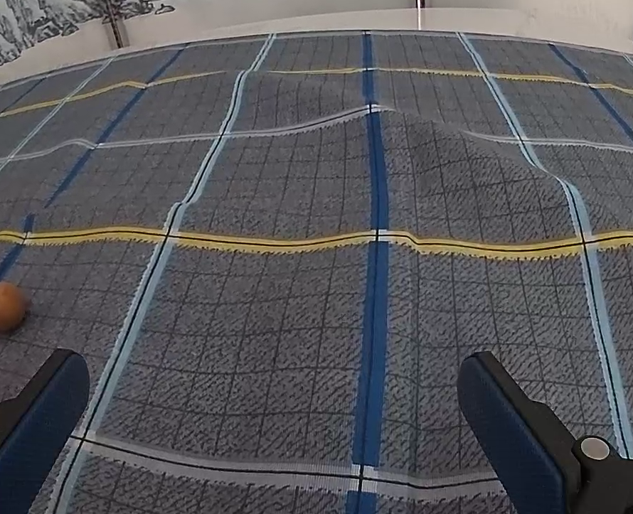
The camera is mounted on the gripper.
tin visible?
nope
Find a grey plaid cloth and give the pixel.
column 412, row 326
